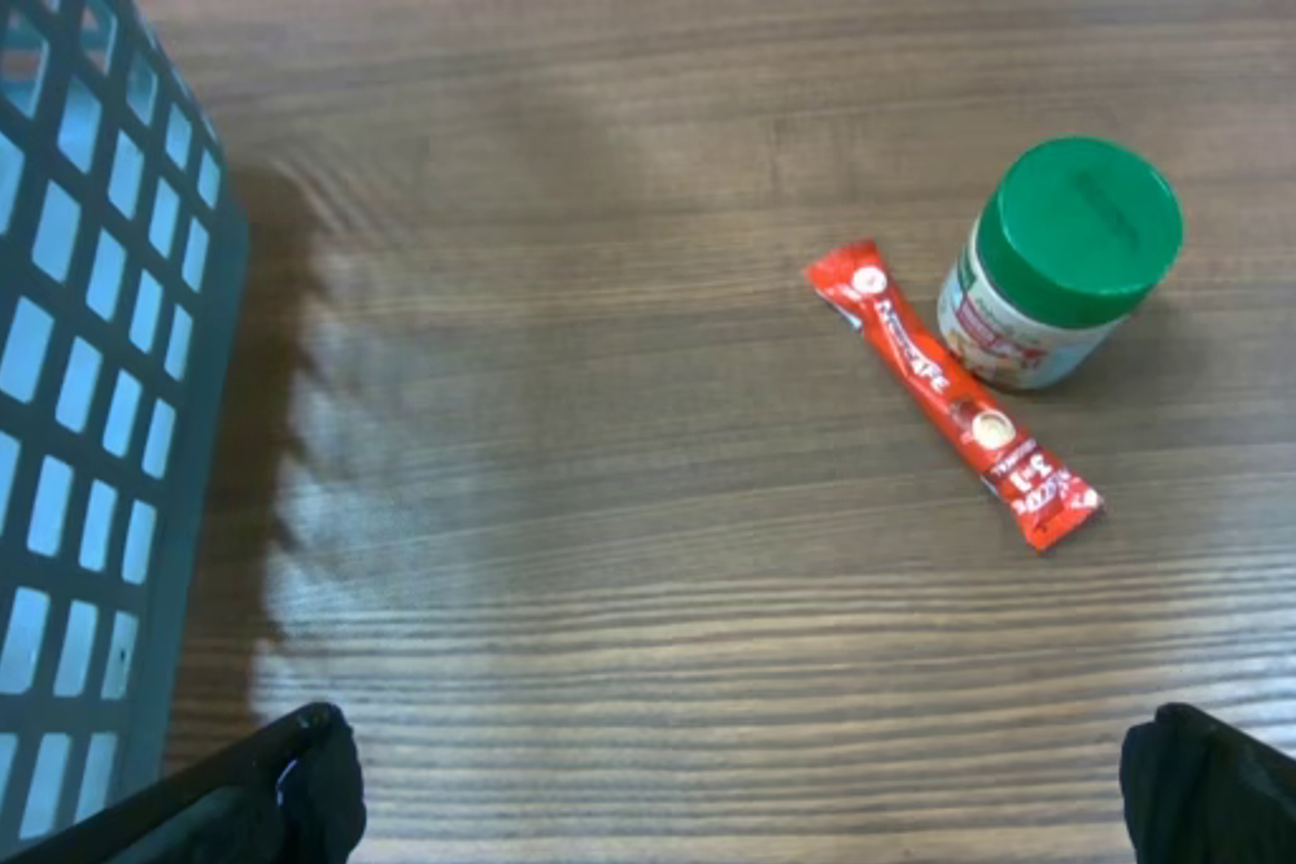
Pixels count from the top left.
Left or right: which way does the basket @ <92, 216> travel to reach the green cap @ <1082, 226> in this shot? right
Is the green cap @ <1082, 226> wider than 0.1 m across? no
